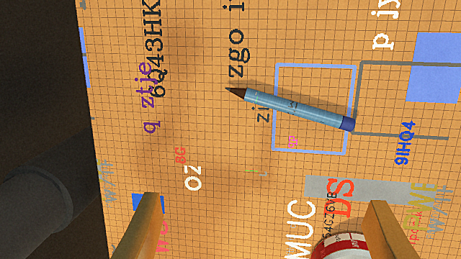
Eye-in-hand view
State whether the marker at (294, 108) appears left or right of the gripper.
Right.
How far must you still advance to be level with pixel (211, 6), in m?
0.229 m.
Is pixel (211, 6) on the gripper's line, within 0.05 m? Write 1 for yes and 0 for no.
1
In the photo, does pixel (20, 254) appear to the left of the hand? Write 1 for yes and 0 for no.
1
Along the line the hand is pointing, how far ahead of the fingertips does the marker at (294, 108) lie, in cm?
18.0 cm.
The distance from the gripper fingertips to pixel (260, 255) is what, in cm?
28.5 cm.
